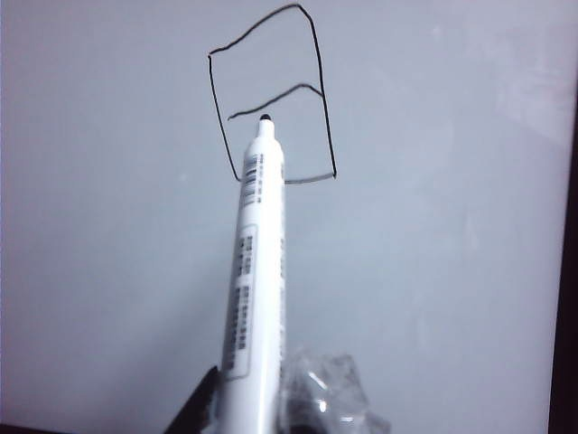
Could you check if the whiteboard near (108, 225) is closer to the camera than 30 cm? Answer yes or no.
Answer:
no
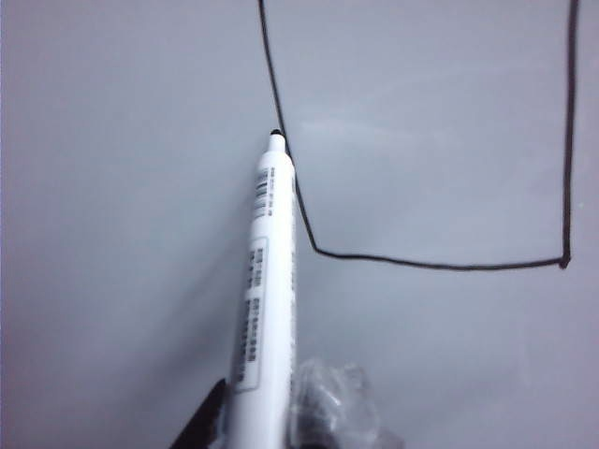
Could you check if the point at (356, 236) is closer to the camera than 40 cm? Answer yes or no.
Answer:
yes
